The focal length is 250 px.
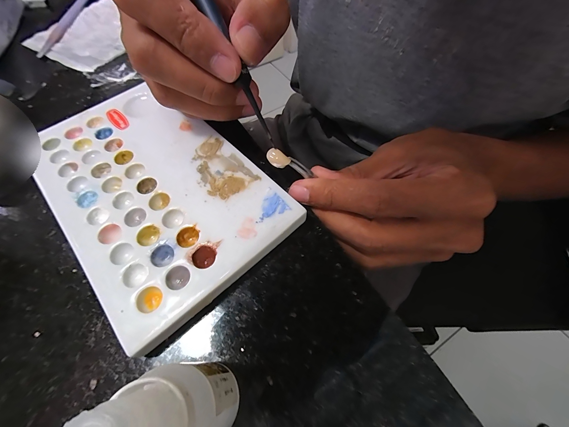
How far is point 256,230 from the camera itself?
0.12 m

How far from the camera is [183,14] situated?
3.64 inches

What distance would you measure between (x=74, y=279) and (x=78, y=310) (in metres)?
0.02

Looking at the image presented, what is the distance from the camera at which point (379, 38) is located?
21.3cm

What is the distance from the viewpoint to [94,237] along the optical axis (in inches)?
4.73

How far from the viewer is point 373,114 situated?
26.6 cm

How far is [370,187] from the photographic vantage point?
12.0 cm

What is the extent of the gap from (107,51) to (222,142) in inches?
6.75

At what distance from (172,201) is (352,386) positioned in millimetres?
115

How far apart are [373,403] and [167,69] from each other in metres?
0.15

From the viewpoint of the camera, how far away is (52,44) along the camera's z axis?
0.23 m

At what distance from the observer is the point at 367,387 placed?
9.7cm

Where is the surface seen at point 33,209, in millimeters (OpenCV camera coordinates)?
(-141, -2, 142)

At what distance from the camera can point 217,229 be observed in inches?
4.73

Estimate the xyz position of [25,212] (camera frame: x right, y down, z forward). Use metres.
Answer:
(-0.144, 0.000, 0.141)

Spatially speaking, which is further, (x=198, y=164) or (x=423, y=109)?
(x=423, y=109)

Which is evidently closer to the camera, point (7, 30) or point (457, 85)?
point (457, 85)

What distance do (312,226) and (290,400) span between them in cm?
7.5

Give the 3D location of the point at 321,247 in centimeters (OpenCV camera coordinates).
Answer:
(1.9, 1.7, 12.6)

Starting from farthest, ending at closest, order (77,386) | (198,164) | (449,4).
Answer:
1. (449,4)
2. (198,164)
3. (77,386)

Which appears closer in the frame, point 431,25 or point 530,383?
point 431,25

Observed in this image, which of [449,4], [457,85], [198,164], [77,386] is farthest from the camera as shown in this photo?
[457,85]

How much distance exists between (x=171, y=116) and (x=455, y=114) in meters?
0.23
